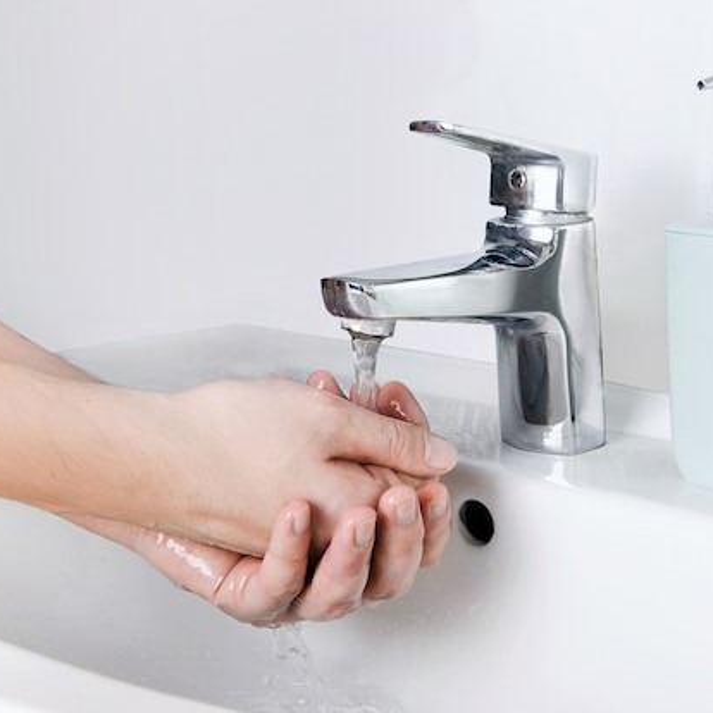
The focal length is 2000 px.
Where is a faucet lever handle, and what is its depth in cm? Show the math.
Pixel: (526, 169)
Edges: (412, 123), (593, 197)
Apparent size = sqrt((593 - 412)^2 + (197 - 123)^2) = 196 px
Real size ≈ 8.6 cm
Distance from the camera = focal length * real size / apparent size = 2000 * 8.6 / 196 = 87.8 cm
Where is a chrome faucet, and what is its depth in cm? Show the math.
Pixel: (512, 293)
Edges: (467, 128), (557, 452)
Apparent size = sqrt((557 - 467)^2 + (452 - 128)^2) = 336 px
Real size ≈ 15.0 cm
Distance from the camera = focal length * real size / apparent size = 2000 * 15.0 / 336 = 89.3 cm
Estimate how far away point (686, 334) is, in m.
0.860
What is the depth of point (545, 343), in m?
0.911
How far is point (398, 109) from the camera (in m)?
1.079
